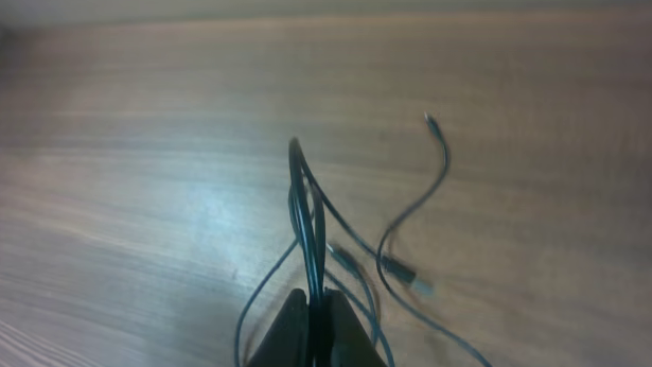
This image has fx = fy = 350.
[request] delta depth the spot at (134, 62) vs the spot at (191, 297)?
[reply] The gap is 188 mm.
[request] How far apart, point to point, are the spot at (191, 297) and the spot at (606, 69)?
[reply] 499 mm
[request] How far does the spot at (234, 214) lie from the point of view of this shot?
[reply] Estimated at 398 mm.
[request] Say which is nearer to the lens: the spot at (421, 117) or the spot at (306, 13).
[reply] The spot at (421, 117), by the look of it.
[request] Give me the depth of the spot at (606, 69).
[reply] About 356 mm.
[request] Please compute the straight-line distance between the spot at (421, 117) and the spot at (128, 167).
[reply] I get 393 mm.
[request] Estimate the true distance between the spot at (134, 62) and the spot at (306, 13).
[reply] It's about 300 mm.
